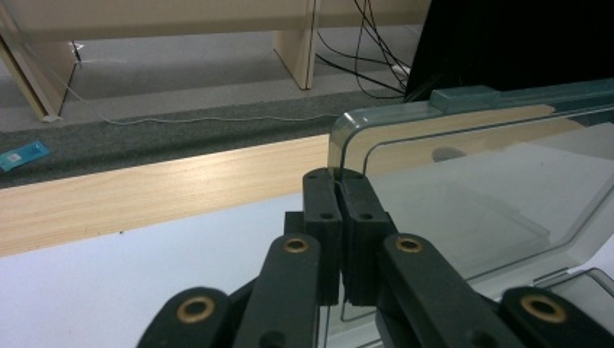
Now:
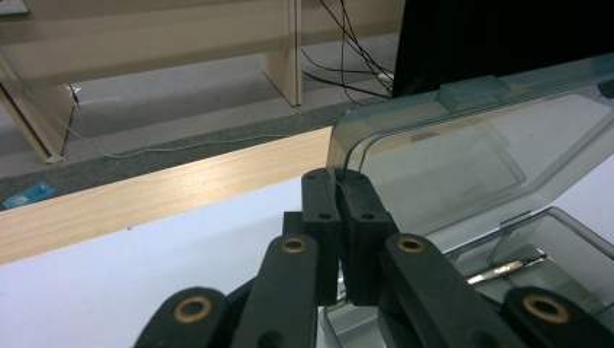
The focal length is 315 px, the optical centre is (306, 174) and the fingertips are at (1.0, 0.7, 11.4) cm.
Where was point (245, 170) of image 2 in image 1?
[252, 172]
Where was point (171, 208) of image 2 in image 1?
[169, 208]
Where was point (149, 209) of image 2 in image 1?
[146, 207]
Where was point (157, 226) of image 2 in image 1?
[152, 232]
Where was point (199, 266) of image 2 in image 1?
[195, 280]
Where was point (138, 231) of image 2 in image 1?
[130, 236]
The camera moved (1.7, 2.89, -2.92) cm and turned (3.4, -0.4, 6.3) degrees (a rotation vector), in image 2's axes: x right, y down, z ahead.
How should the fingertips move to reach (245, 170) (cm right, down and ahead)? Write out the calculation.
In image 1: (252, 172)
Lens distortion: small
Corrected for the turn = (252, 172) rotated by (-3.4, 0.4, -6.3) degrees = (255, 196)
Shift in y = 196 - 170 = 26 px
Pixels from centre = 196 - 174 = 22 px
Depth = (focal length · move down - pixels from centre · move ahead) / shift = (315 · 2.89 - 22 · (-2.92)) / 26 = (910.35 - (-64.24)) / 26 = 974.59 / 26 = 37.5 cm
Right of the camera = (x - centre x) · depth / focal length = (245 - 306) · 37.5 / 315 = -7.3 cm
Down from the camera = (y - centre y) · depth / focal length = (170 - 174) · 37.5 / 315 = -0.5 cm
From the fingertips = (right, down, depth) - fingertips = (-7.3, -0.5, 37.5) - (1.0, 0.7, 11.4) = (-8.3, -1.2, 26.1) cm
Between the fingers? no
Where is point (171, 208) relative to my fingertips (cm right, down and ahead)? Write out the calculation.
In image 1: (169, 208)
Lens distortion: small
Corrected for the turn = (169, 208) rotated by (-3.4, 0.4, -6.3) degrees = (176, 242)
Shift in y = 242 - 208 = 34 px
Pixels from centre = 242 - 174 = 68 px
Depth = (focal length · move down - pixels from centre · move ahead) / shift = (315 · 2.89 - 68 · (-2.92)) / 34 = (910.35 - (-198.56)) / 34 = 1108.91 / 34 = 32.6 cm
Right of the camera = (x - centre x) · depth / focal length = (171 - 306) · 32.6 / 315 = -14.0 cm
Down from the camera = (y - centre y) · depth / focal length = (208 - 174) · 32.6 / 315 = 3.5 cm
From the fingertips = (right, down, depth) - fingertips = (-14.0, 3.5, 32.6) - (1.0, 0.7, 11.4) = (-15.0, 2.8, 21.2) cm
Between the fingers? no
